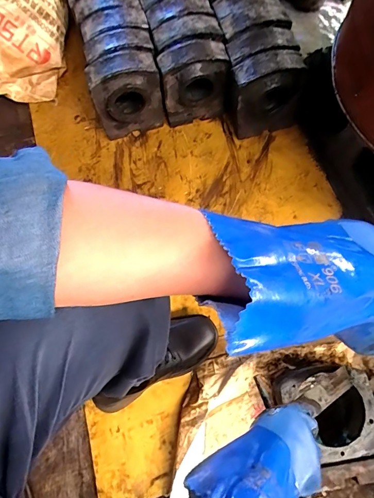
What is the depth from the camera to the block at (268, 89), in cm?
79.5
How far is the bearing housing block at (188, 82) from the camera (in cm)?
83.5
